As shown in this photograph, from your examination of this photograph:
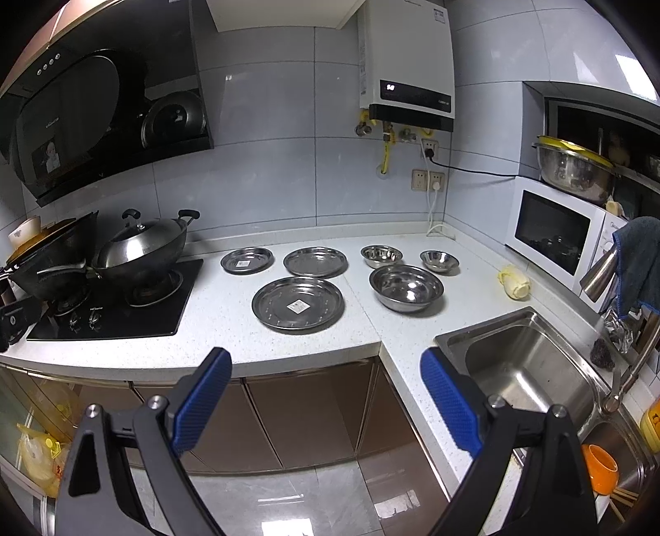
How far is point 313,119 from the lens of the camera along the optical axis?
76.0 cm

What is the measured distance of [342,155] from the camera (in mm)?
847

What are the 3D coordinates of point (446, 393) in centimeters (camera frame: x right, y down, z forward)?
(4.7, 4.6, 8.5)

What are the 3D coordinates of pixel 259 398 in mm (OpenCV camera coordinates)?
(-158, 280, 524)

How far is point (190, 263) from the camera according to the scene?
2.625 ft

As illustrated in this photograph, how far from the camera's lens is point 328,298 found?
24.50 inches

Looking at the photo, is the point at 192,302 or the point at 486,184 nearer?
the point at 192,302

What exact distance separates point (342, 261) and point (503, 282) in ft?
1.724

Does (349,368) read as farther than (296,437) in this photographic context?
No

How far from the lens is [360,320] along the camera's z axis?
55.6 cm

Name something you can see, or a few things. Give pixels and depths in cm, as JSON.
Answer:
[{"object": "plain medium steel plate", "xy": [316, 261], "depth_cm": 80.0}, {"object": "large steel bowl", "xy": [406, 287], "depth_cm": 64.0}, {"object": "white speckled stone counter", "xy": [231, 313], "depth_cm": 56.9}, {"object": "large labelled steel plate", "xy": [298, 303], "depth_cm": 61.0}, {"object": "stainless steel sink", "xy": [532, 367], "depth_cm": 48.2}, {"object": "small labelled steel plate", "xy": [246, 260], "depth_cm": 81.6}]

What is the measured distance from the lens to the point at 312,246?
907 millimetres

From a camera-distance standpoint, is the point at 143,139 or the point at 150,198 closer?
the point at 143,139

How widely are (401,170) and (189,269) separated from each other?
87.3cm

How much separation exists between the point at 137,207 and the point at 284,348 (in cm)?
79.4

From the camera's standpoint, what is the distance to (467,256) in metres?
0.856

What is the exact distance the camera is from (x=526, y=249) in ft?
2.000

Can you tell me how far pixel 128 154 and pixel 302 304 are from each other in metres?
0.780
